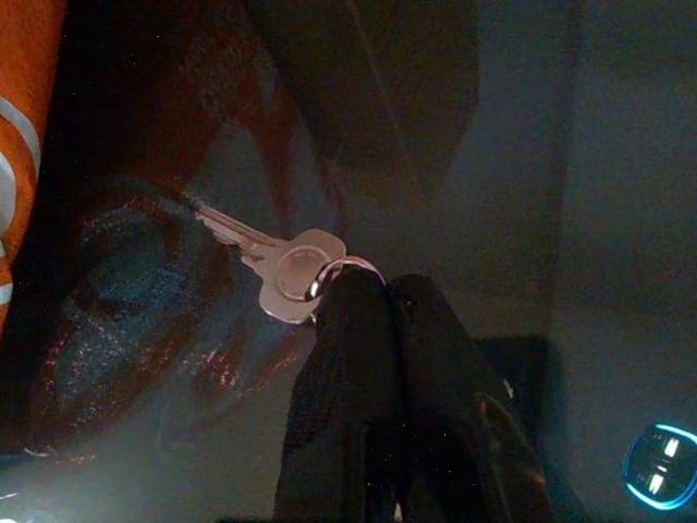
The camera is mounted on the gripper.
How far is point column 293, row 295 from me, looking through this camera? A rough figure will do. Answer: about 11 cm
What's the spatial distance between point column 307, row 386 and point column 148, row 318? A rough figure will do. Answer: about 12 cm
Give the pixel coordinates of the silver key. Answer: column 285, row 270
